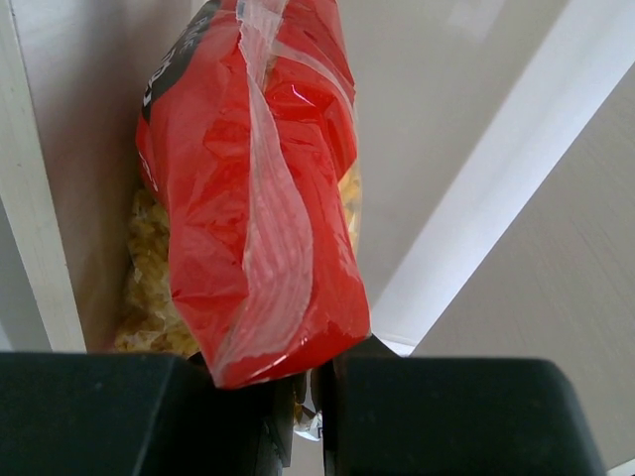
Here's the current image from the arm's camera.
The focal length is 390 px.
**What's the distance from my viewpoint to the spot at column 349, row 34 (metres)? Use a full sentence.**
Along the camera's viewing axis, the spot at column 349, row 34 is 0.299 m out.

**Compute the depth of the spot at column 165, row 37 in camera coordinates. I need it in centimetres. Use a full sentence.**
Looking through the camera, the spot at column 165, row 37 is about 15.7 cm away.

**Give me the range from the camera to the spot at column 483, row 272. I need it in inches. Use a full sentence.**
The spot at column 483, row 272 has a depth from the camera of 14.7 in.

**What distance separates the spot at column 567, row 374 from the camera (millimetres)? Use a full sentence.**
The z-distance from the camera to the spot at column 567, row 374 is 246 mm.

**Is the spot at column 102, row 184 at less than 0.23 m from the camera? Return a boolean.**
True

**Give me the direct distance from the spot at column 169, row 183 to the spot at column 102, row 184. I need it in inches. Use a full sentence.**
In the real scene, the spot at column 169, row 183 and the spot at column 102, row 184 are separated by 2.7 in, point to point.

